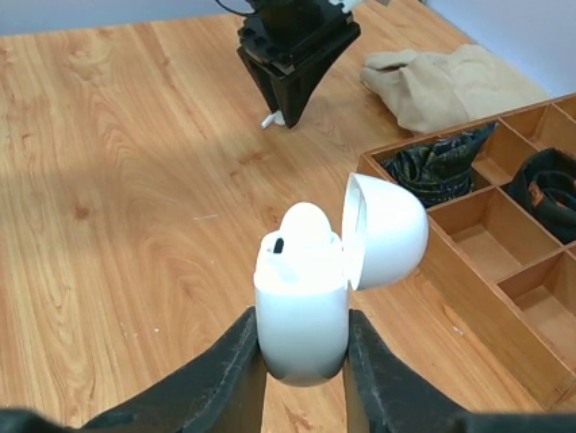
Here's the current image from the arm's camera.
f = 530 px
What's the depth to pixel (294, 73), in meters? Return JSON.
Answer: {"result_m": 0.500}
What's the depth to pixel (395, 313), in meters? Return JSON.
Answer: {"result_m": 0.412}
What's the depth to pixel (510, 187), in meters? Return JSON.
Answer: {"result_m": 0.461}
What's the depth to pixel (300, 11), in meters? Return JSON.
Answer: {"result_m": 0.472}
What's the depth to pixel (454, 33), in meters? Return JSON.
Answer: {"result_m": 0.807}
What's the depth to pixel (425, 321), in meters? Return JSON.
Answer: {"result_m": 0.408}
